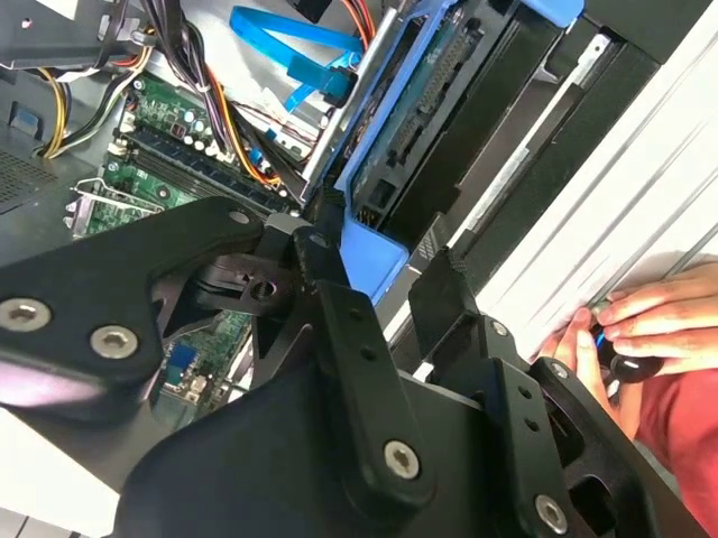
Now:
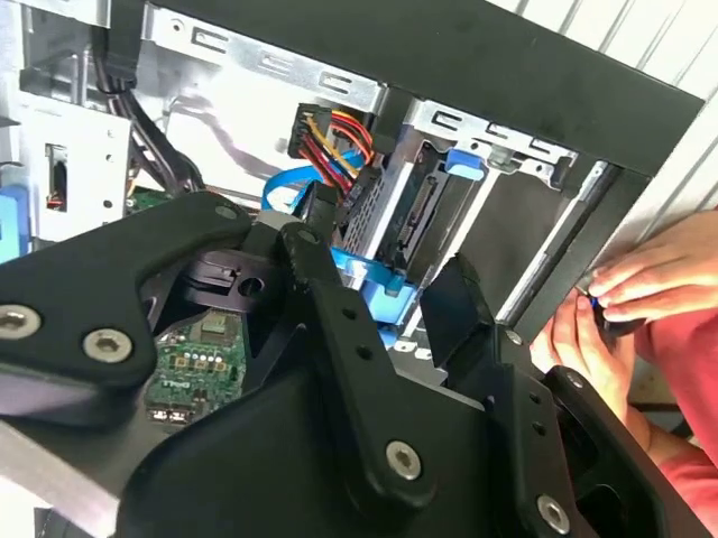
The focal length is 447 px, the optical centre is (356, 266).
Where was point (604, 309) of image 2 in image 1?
[612, 343]
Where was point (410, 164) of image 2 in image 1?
[394, 12]
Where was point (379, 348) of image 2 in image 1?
on the gripper
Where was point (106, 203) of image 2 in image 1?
out of view
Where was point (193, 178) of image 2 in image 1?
[192, 41]
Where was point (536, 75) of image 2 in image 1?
out of view
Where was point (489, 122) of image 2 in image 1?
out of view
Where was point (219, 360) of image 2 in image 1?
hidden
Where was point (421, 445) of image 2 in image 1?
on the gripper
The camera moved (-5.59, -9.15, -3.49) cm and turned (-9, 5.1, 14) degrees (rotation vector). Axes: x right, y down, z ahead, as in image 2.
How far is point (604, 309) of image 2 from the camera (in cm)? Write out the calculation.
Same point in image 1: (612, 343)
Lens distortion: small
With the camera's turn undone = (612, 343) rotated by (9, -5.1, -14) degrees = (563, 215)
Parallax in y = 215 - 309 = -94 px
Pixels from centre = 215 - 266 = -51 px
Depth = (focal length × move down - pixels from centre × move ahead) / parallax = (447 × (-9.15) - (-51) × (-3.49)) / (-94) = (-4090.05 - 177.99) / (-94) = -4268.04 / (-94) = 45.4 cm
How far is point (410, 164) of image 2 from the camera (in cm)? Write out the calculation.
Same point in image 1: (394, 12)
Lens distortion: small
With the camera's turn undone = (394, 12) rotated by (9, -5.1, -14) degrees = (277, -88)
Parallax in y = -88 - 164 = -252 px
Pixels from centre = -88 - 266 = -354 px
Depth = (focal length × move down - pixels from centre × move ahead) / parallax = (447 × (-9.15) - (-354) × (-3.49)) / (-252) = (-4090.05 - 1235.46) / (-252) = -5325.51 / (-252) = 21.1 cm
